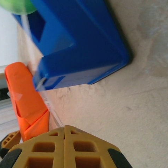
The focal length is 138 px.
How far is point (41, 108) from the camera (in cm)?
33.4
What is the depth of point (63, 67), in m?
0.088
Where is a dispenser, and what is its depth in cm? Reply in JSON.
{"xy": [83, 45], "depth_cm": 9.3}
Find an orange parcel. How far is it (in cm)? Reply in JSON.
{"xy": [23, 98], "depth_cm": 34.2}
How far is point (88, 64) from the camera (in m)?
0.093
